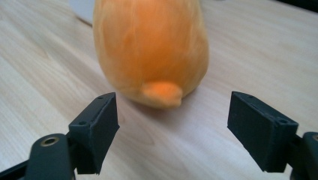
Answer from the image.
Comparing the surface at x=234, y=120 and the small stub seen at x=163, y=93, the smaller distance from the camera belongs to the surface at x=234, y=120.
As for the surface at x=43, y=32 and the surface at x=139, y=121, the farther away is the surface at x=43, y=32.
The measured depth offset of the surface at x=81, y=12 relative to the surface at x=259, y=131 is 19.7 centimetres.
